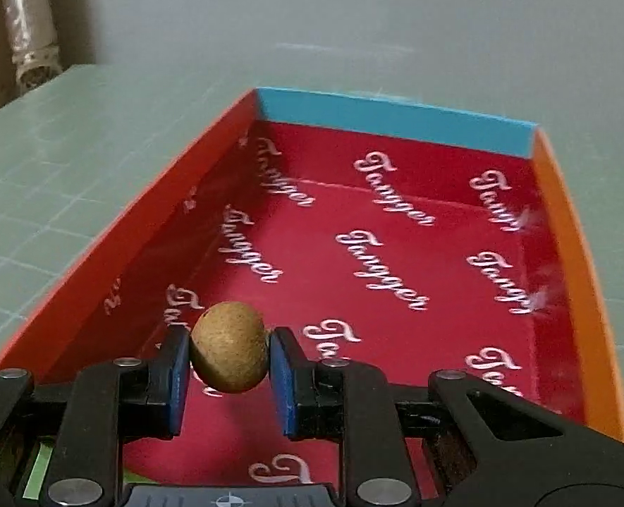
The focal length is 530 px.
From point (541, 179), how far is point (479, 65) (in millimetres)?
282

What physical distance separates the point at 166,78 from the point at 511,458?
0.493m

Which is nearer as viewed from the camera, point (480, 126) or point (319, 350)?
point (319, 350)

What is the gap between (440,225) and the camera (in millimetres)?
284

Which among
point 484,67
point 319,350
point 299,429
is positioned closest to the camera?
point 299,429

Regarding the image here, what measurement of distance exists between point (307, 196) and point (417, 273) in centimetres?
8.4

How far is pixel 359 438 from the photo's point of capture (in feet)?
0.255

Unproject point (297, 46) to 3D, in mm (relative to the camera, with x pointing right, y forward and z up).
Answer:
(-11, 525, 217)

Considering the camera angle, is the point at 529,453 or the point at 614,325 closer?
the point at 529,453

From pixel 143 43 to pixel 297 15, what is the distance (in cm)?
19.9

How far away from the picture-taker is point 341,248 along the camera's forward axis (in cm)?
26.5

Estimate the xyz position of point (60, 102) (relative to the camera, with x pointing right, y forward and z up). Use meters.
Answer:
(-0.234, 0.441, 0.141)

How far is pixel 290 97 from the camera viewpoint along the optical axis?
0.287m

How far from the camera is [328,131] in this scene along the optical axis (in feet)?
0.961

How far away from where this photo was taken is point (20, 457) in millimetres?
74

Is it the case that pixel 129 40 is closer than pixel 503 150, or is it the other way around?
pixel 503 150

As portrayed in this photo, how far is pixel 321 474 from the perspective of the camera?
16.5cm

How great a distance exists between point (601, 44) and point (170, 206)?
44.2 cm

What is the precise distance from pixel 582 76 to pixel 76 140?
0.466 metres

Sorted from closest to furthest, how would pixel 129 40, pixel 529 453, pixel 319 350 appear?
pixel 529 453 → pixel 319 350 → pixel 129 40

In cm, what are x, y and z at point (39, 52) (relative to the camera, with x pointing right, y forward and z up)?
(-32.0, 53.4, 23.9)

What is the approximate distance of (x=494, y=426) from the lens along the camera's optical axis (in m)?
0.088

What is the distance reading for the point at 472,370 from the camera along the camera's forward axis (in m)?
0.203
